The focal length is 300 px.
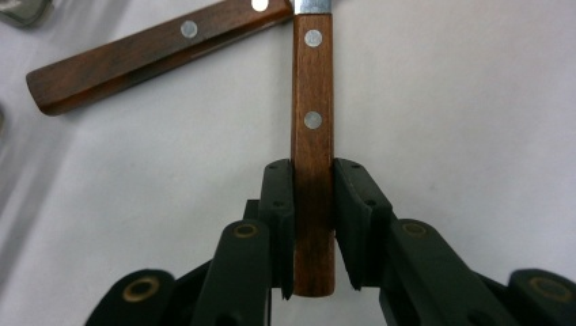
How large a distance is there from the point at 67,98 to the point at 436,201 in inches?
5.60

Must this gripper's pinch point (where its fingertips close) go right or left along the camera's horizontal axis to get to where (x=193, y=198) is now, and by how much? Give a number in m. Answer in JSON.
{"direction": "left", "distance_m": 0.046}

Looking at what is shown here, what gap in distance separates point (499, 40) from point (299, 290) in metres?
0.120

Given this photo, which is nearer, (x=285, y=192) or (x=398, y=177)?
(x=285, y=192)

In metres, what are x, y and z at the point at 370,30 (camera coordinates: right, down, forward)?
(0.032, -0.052, 0.114)

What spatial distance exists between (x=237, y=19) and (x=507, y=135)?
0.111 metres

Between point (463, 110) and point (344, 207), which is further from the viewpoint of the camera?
point (463, 110)

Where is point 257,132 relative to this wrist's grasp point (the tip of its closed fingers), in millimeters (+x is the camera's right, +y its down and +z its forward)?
(-21, -19, 0)

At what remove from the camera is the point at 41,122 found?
0.114 meters

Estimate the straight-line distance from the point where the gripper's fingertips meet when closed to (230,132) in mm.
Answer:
37

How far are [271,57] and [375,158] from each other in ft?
0.184

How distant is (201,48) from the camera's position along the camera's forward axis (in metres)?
0.107

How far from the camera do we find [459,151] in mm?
114

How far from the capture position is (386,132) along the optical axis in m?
0.114

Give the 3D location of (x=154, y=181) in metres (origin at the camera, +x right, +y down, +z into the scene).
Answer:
(-0.052, 0.007, 0.114)

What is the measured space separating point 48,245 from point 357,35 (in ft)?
0.476

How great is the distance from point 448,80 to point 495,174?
0.041 metres

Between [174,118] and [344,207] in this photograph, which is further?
[174,118]

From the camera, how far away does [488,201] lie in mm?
114

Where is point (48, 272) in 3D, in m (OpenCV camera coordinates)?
(-0.093, 0.042, 0.114)

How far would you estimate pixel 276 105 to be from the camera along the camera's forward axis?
11.4cm

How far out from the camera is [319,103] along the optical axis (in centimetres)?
9.0

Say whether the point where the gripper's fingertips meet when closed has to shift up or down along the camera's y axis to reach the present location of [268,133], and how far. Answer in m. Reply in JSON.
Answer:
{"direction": "up", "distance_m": 0.019}

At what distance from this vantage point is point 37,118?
0.373 feet

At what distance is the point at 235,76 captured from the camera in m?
0.114
